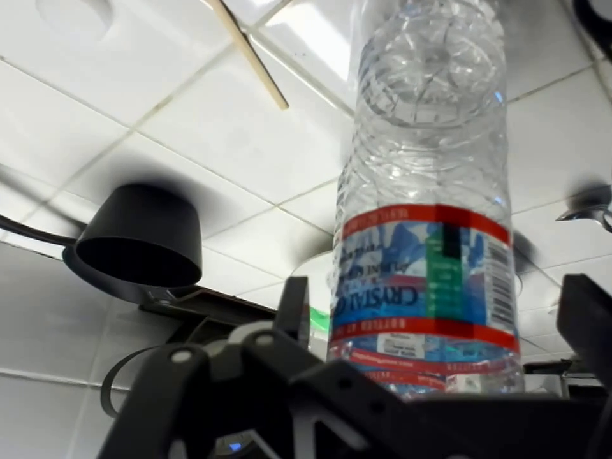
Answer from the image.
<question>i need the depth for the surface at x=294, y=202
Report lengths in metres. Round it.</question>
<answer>The surface at x=294, y=202 sits about 0.34 m away.</answer>
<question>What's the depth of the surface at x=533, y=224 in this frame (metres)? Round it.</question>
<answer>That's 0.34 m.</answer>
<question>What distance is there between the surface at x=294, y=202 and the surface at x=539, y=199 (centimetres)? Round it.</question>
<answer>Roughly 17 cm.</answer>
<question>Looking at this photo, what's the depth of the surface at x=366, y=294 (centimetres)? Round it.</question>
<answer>Somewhere near 14 cm.</answer>
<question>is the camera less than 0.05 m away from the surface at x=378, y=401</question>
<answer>no</answer>
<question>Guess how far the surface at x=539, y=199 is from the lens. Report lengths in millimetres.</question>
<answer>305 mm, roughly.</answer>
